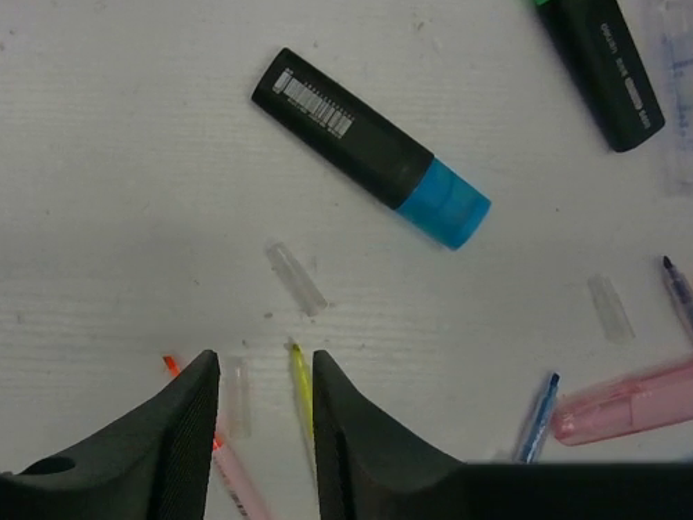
Operator: I need the width of the blue-capped highlighter.
A: 1.5 cm
B: 2.6 cm
Robot: B: 2.6 cm
Operator: What does the blue-capped highlighter measure lengthwise?
A: 10.4 cm
B: 16.0 cm
Robot: A: 10.4 cm
Operator: whats closer to the camera the orange pen @ (245,501) or the blue-capped highlighter
A: the orange pen
B: the blue-capped highlighter
Robot: B: the blue-capped highlighter
Operator: Along the viewing direction, how far away is the yellow pen @ (300,381)?
A: 46.9 cm
B: 23.8 cm
Robot: B: 23.8 cm
